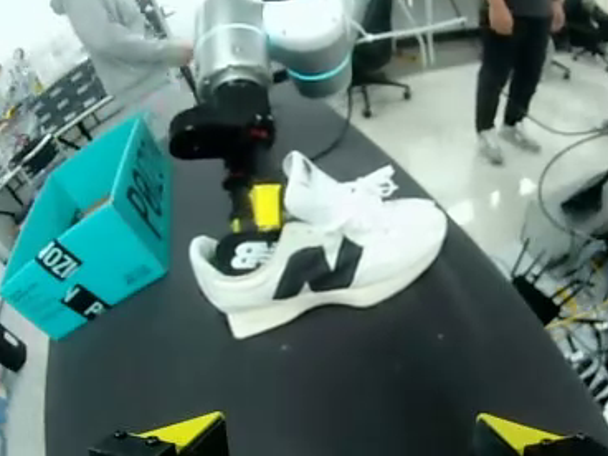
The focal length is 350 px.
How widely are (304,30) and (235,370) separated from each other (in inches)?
16.68

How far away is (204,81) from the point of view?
1.277 feet

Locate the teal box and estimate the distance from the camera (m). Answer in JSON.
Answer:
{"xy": [96, 220], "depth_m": 0.418}

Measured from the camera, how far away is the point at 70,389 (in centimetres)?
41.8

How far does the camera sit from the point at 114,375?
41.2 centimetres

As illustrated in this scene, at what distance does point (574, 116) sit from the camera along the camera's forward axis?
6.082 ft

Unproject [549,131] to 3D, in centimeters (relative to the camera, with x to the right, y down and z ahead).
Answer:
(151.7, -69.6, 177.7)

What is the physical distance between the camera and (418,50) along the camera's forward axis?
3171mm

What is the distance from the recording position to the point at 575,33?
7.698 feet

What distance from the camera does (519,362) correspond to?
0.28 m

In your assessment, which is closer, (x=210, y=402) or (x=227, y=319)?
(x=210, y=402)

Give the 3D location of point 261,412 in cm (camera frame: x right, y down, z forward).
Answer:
(-4.9, 18.9, 32.6)

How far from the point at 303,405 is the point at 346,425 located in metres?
0.05

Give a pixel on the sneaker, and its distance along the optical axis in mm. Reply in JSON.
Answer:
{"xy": [321, 253], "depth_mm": 348}

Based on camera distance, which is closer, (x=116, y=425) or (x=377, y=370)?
(x=377, y=370)

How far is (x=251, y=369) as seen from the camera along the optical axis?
0.37m

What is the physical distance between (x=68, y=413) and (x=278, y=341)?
0.36m

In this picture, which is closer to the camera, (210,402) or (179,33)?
(210,402)

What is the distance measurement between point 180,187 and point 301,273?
0.46 meters
